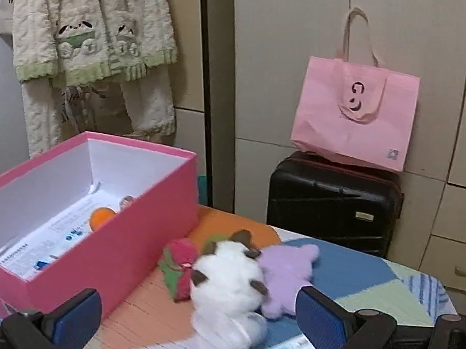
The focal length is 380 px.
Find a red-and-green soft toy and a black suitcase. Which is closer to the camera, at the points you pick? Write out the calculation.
Red-and-green soft toy: pixel (179, 263), depth ≈ 40.8 cm
Black suitcase: pixel (333, 207), depth ≈ 94.3 cm
Comparison: 40.8 < 94.3
Closer to the camera: red-and-green soft toy
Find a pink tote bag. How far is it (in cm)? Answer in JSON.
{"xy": [354, 113], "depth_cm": 91.1}
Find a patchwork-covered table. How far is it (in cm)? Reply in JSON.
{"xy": [153, 344], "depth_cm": 36.7}
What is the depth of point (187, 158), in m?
0.503
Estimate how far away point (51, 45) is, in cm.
94.8
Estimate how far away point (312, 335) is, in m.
0.121
